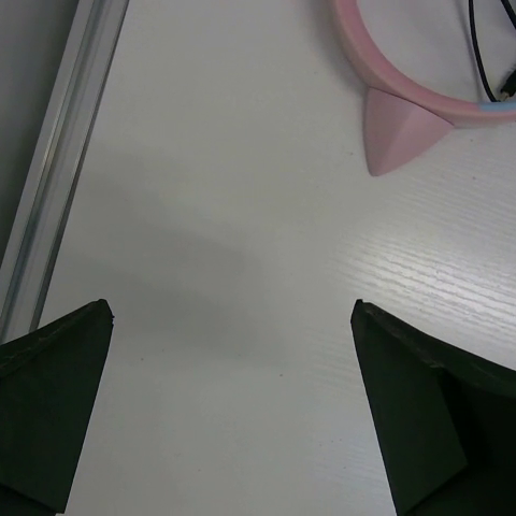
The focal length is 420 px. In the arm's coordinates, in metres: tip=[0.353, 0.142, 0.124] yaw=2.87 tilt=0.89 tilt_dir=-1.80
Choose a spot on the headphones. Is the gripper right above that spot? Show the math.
Headphones: at (409, 117)
Where the gripper would land: (248, 291)
Error right in the image ≈ 0.092 m
Error up in the image ≈ 0.097 m
Image right, in the arm's axes = (cos(yaw), sin(yaw)) = (cos(2.87), sin(2.87)) = (-0.963, 0.268)
Image up, in the arm's axes = (-sin(yaw), cos(yaw)) = (-0.268, -0.963)
Move = error right × image right + error up × image up = 0.092 × (-0.963, 0.268) + 0.097 × (-0.268, -0.963) = (-0.115, -0.069) m
Target = tip + move = (0.353, 0.142) + (-0.115, -0.069) = (0.238, 0.073) m
Length of the move = √((-0.115)² + (-0.069)²) = 0.134 m
Lined up (within 0.02 m)? 0.134 ≥ 0.02, so no
